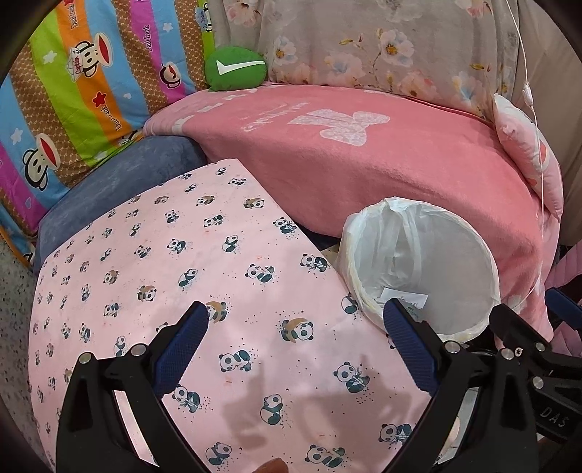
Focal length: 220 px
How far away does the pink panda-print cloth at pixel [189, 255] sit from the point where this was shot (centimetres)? 30.4 cm
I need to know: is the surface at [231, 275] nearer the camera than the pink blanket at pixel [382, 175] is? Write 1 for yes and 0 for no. 1
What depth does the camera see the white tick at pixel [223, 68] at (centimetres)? 90.3 cm
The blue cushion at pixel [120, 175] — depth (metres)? 0.570 m
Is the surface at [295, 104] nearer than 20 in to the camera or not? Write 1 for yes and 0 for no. 0
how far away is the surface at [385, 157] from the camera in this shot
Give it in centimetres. 39.2 cm
